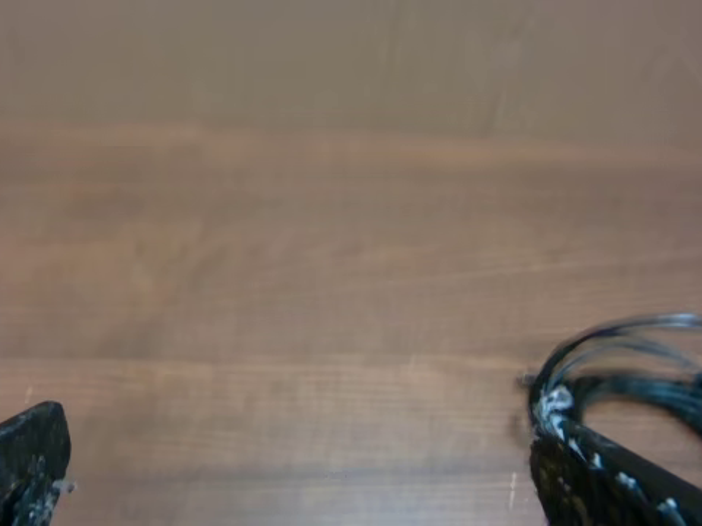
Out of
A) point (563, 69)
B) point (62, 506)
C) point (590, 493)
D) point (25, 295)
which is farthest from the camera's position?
point (563, 69)

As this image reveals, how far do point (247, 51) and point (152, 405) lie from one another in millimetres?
422

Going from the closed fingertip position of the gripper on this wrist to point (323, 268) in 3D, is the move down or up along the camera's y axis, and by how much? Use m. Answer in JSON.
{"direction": "up", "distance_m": 0.030}

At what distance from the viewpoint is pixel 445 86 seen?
1.958 feet

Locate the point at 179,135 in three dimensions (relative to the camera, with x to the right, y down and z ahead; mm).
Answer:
(-202, -150, 540)

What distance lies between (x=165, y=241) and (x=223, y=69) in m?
0.261

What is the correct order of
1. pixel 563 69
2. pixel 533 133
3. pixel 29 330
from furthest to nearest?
pixel 533 133, pixel 563 69, pixel 29 330

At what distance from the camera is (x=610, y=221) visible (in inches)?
19.51

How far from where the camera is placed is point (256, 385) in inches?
11.06

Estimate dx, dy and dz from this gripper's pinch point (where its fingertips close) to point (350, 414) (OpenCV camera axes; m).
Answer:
(0.009, 0.053, 0.180)

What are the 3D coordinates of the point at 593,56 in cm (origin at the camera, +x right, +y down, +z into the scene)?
(29.3, -25.3, 60.5)

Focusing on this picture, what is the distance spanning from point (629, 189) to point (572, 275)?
21.4 centimetres

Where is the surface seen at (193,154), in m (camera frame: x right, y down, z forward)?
(-0.172, -0.119, 0.504)

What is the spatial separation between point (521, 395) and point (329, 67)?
1.386 feet

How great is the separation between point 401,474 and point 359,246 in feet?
0.661

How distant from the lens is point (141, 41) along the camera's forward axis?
50.5 cm

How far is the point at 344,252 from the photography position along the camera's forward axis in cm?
39.9

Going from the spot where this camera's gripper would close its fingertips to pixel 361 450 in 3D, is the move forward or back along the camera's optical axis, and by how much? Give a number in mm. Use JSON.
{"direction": "forward", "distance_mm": 163}

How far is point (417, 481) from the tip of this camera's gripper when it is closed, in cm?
17.9

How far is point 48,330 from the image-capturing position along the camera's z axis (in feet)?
0.950

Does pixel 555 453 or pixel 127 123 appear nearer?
pixel 555 453

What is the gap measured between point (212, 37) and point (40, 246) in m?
0.303

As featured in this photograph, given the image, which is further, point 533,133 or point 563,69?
point 533,133

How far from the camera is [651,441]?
29.0 cm

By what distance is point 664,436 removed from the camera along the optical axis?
0.295m

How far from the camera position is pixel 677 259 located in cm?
45.3

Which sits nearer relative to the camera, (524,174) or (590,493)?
(590,493)
